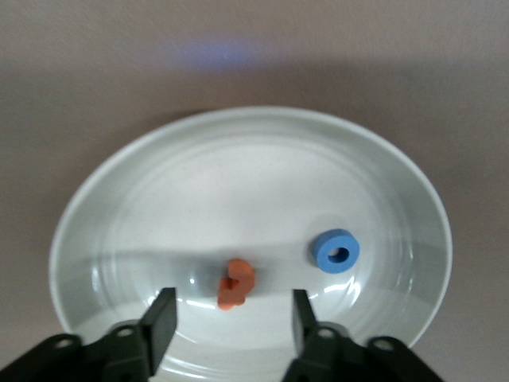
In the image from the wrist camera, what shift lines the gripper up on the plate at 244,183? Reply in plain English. To line the gripper up with the plate at 244,183, it should move 0.5 centimeters right and 6.5 centimeters up.
